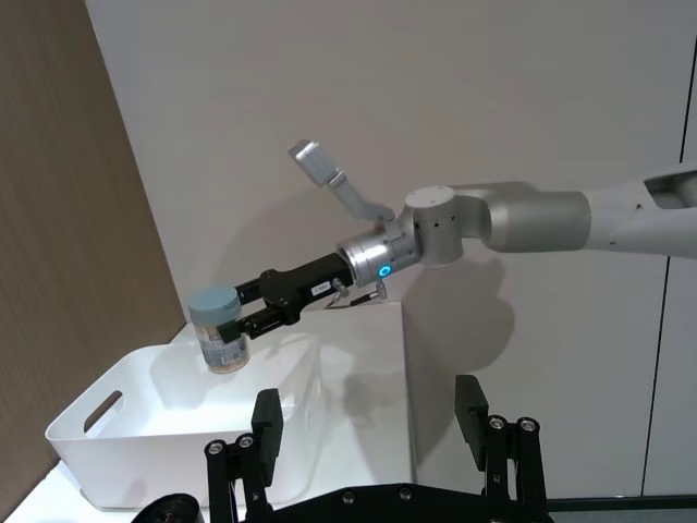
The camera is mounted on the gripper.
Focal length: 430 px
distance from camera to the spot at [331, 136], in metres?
0.783 m
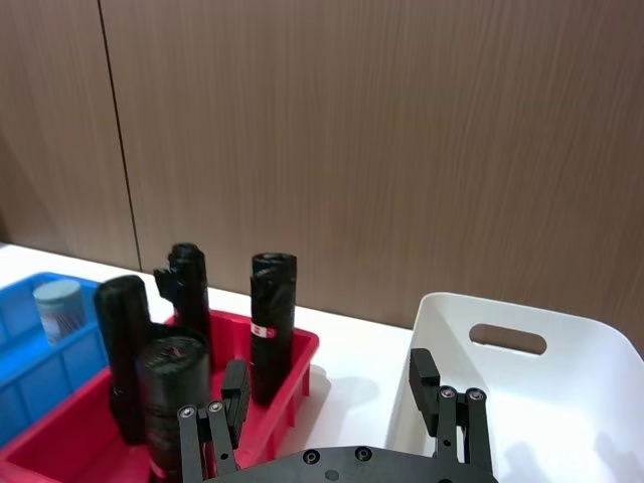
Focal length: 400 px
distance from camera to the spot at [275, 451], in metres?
0.367 m
